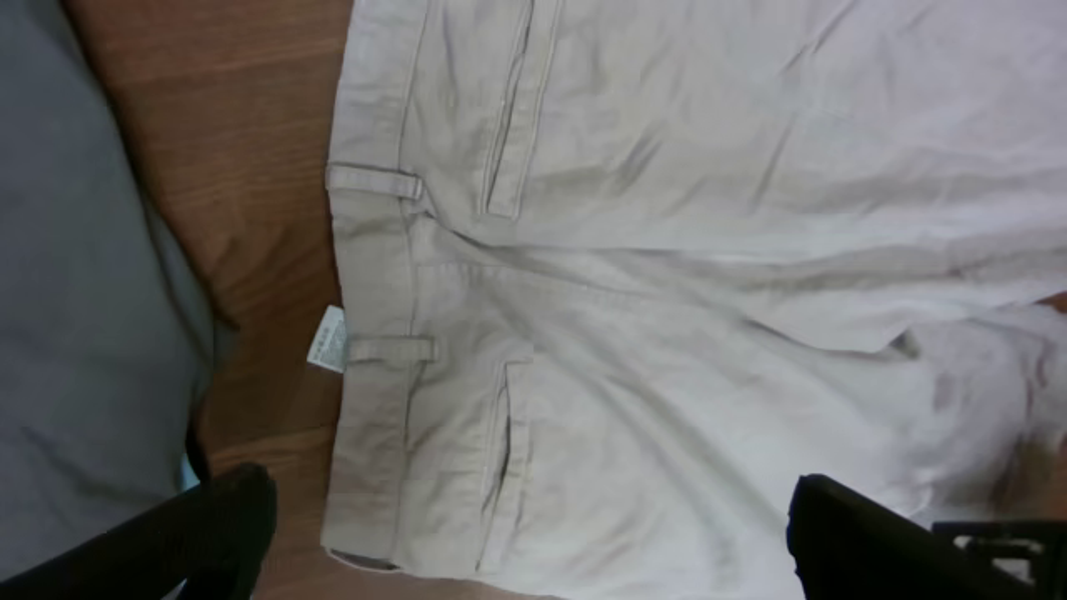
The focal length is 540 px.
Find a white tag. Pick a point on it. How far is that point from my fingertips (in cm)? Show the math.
Where the fingertips would meet: pixel (530, 493), depth ≈ 9.5 cm
White tag: pixel (325, 339), depth ≈ 32.6 cm
Ahead = object depth − fingertip depth = 32.6 − 9.5 = 23.1 cm
Right of the fingertips ≈ -12.6 cm
Down from the fingertips ≈ -1.1 cm
Total distance = √(ahead² + right² + down²) = √(23.1² + (-12.6)² + (-1.1)²) = 26.3 cm
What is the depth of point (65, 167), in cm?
26.0
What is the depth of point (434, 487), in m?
0.351
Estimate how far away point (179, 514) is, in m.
0.072
